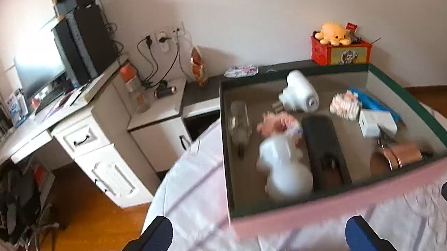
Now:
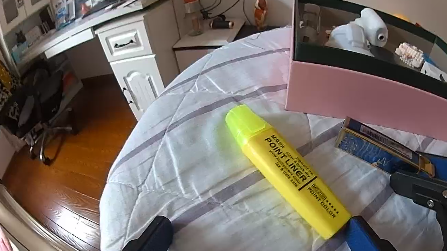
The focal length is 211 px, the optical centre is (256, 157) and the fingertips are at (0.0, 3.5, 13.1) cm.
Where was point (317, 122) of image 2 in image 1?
[267, 246]
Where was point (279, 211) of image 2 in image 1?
out of view
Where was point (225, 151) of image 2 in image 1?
out of view
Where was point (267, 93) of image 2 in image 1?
[222, 227]
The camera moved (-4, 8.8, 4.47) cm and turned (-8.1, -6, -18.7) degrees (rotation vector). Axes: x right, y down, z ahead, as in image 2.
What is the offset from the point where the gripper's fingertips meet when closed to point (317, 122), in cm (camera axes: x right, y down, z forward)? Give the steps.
Match in image 1: (267, 246)
Lens distortion: too large to triangulate
Depth ≈ 15.4 cm
Right of the camera ≈ 4.6 cm
Down from the camera ≈ -2.7 cm
From the fingertips = (right, down, depth) − fingertips = (4.6, -2.7, 15.4) − (0.0, 3.5, 13.1) = (4.6, -6.2, 2.3) cm
Between the fingers? no
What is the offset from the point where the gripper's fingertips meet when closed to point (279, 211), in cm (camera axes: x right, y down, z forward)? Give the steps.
Match in image 1: out of view, so can't triangulate
Depth ≈ 11.2 cm
Right of the camera = (x − centre x) × depth ÷ focal length = (279 − 256) × 11.2 ÷ 211 = 1.2 cm
Down from the camera = (y − centre y) × depth ÷ focal length = (211 − 157) × 11.2 ÷ 211 = 2.9 cm
From the fingertips = (right, down, depth) − fingertips = (1.2, 2.9, 11.2) − (0.0, 3.5, 13.1) = (1.2, -0.6, -1.9) cm
Between the fingers? yes
